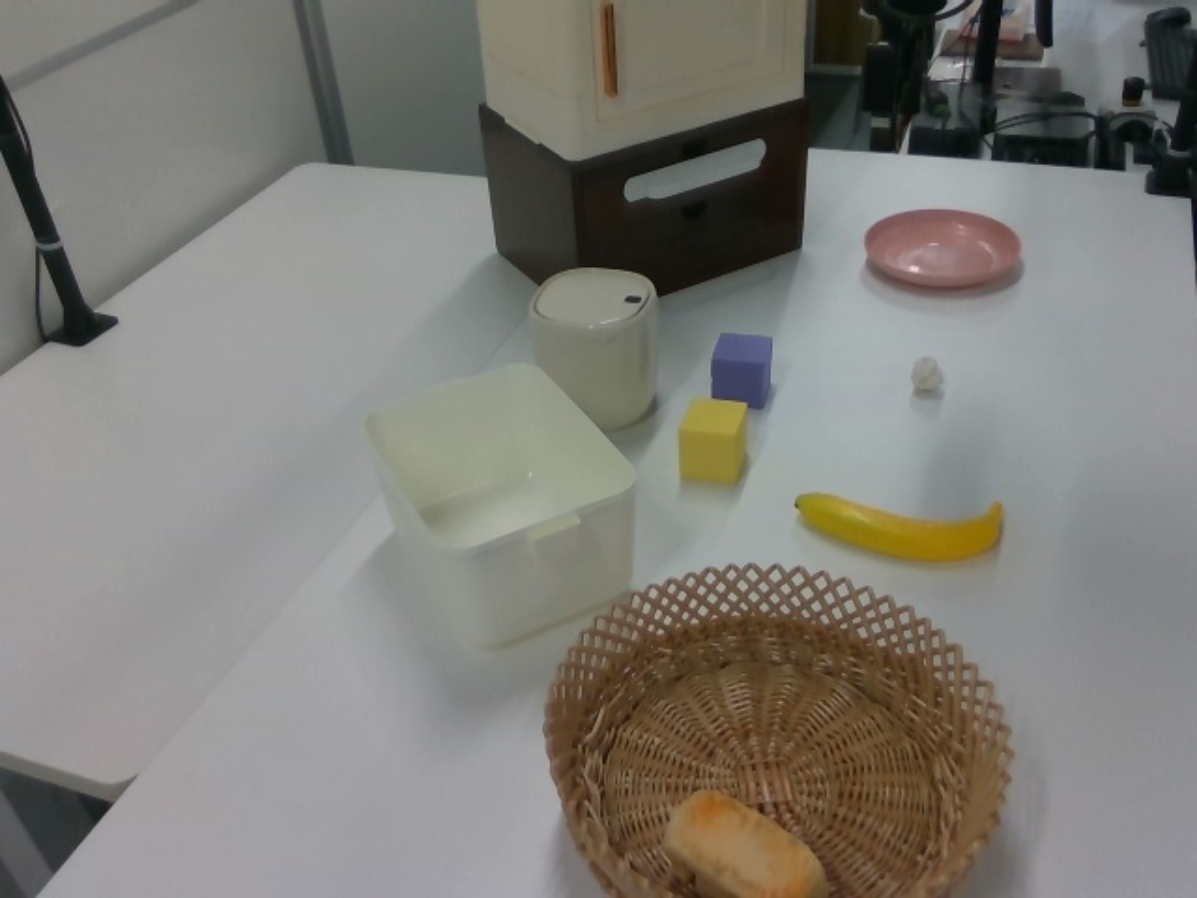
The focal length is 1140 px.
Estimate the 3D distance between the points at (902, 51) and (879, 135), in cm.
7.4
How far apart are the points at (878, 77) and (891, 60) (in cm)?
1.8
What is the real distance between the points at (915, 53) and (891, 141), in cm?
7.7
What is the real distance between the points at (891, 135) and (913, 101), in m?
0.093
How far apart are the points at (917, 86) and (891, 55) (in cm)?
13.2
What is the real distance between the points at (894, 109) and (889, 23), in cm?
7.2
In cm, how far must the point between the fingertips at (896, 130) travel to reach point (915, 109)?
4.4
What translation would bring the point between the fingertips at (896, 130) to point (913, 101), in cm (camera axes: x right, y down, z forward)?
2.2, -3.3, 2.1
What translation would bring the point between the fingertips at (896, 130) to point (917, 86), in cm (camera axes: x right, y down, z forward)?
2.2, -4.4, 1.1
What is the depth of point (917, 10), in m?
0.976
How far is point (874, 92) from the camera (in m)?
1.018
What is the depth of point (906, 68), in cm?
100.8
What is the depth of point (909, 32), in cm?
100.5
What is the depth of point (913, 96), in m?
1.098
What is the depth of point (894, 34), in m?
0.991
